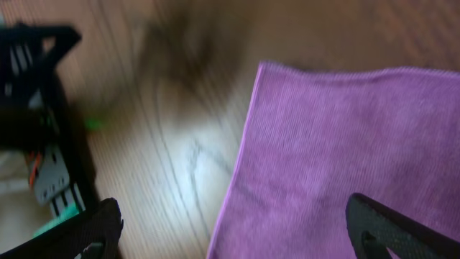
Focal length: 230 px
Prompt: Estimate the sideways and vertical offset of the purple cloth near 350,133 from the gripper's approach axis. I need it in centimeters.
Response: Right by 11.4 cm and down by 2.4 cm

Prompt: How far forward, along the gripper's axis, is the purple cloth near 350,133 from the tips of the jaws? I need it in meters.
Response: 0.125 m

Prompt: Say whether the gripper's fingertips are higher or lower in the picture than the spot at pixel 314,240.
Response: Higher

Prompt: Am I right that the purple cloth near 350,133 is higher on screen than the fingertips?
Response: Yes

